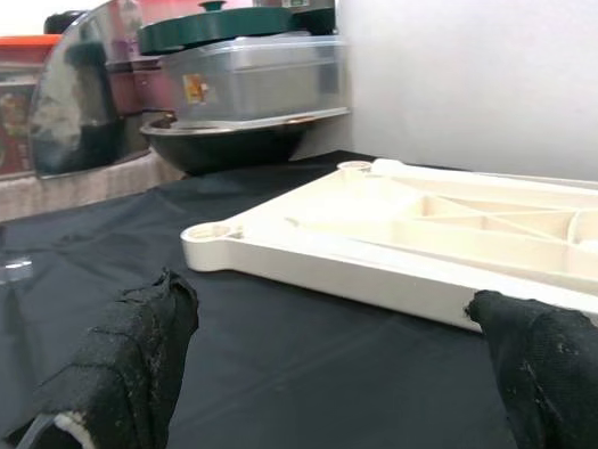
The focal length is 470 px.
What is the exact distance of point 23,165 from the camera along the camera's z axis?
993mm

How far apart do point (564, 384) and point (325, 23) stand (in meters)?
0.965

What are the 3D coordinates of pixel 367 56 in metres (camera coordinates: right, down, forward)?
(0.133, -0.325, 0.896)

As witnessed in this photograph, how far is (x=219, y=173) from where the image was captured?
33.40 inches

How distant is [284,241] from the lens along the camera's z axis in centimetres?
44.7

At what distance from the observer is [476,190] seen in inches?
23.95

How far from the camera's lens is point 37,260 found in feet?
1.765

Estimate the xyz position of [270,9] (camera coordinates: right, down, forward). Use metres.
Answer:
(-0.052, -0.395, 0.859)

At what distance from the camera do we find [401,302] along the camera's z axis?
0.375 metres

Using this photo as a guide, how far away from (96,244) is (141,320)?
0.543 m

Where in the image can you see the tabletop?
(455, 247)

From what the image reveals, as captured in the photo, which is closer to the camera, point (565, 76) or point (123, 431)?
point (123, 431)

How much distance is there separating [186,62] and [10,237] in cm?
45.5

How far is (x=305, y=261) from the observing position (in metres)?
0.423

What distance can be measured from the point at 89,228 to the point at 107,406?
2.067 ft

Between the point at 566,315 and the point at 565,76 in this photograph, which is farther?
the point at 565,76

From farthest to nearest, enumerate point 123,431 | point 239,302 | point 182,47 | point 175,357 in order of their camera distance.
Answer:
point 182,47
point 239,302
point 175,357
point 123,431

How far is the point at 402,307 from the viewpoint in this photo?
37.5cm
